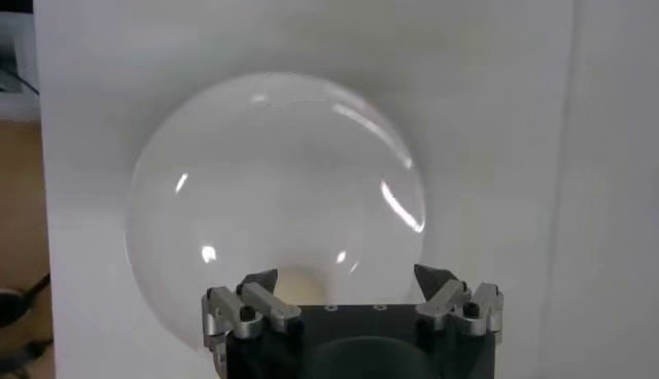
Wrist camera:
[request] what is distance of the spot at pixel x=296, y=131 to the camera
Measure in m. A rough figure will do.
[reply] 0.36 metres.
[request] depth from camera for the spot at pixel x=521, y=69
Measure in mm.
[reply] 411 millimetres.
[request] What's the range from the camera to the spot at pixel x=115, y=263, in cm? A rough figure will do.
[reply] 35 centimetres.
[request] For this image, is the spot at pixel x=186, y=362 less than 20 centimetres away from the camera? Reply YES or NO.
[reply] NO.
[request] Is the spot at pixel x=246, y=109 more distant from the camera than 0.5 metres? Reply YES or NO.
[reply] NO.
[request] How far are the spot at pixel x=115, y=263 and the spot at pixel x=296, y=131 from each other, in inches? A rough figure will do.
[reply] 9 inches.
